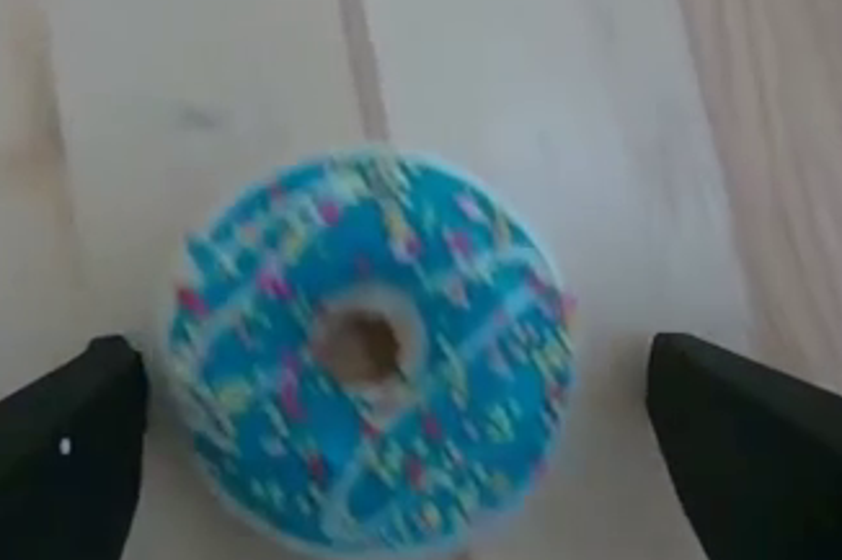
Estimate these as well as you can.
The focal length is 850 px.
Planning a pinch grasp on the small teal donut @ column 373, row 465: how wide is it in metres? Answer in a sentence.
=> The small teal donut @ column 373, row 465 is approximately 0.044 m in width.
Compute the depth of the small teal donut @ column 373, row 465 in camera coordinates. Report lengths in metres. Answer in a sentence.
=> The camera sees the small teal donut @ column 373, row 465 at a depth of 0.090 m.
